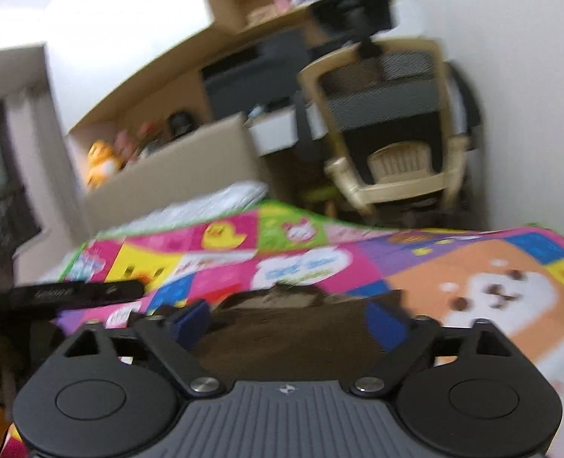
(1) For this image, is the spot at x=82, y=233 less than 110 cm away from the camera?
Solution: Nope.
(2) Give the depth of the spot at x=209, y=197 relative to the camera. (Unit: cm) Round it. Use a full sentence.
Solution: The estimated depth of the spot at x=209, y=197 from the camera is 128 cm.
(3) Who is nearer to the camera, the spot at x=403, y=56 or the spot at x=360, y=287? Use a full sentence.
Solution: Between the spot at x=403, y=56 and the spot at x=360, y=287, the one closer to the camera is the spot at x=360, y=287.
